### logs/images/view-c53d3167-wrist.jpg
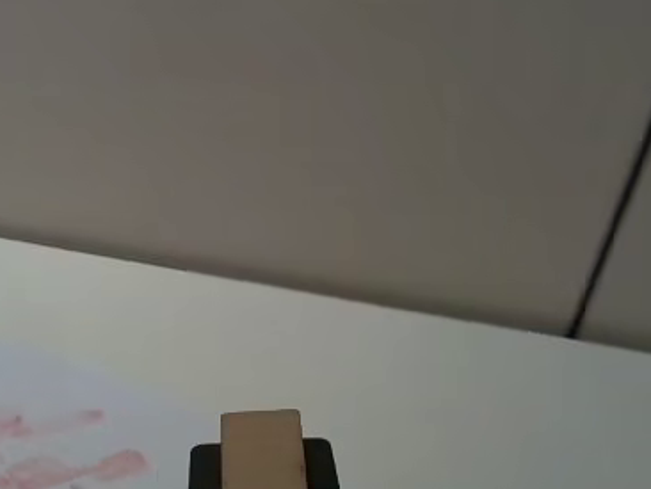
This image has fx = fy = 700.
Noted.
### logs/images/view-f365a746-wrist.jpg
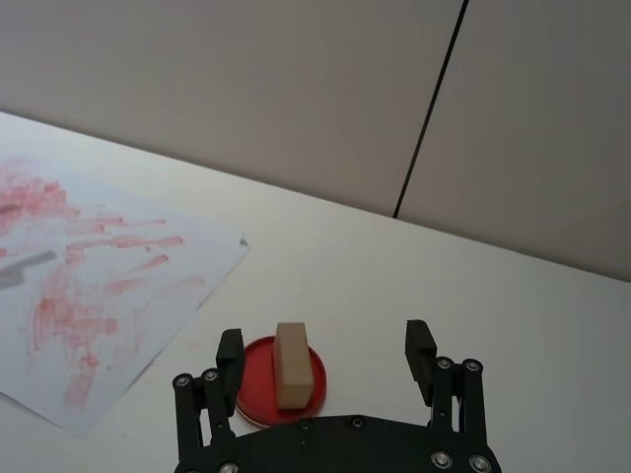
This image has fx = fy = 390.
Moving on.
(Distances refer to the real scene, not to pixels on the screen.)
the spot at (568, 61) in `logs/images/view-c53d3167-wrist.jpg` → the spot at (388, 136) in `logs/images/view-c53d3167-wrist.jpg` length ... 0.09m
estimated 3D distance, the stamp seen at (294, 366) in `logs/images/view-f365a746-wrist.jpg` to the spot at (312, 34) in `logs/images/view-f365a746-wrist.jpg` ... 0.33m
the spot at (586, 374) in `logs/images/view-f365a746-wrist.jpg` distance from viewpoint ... 0.33m
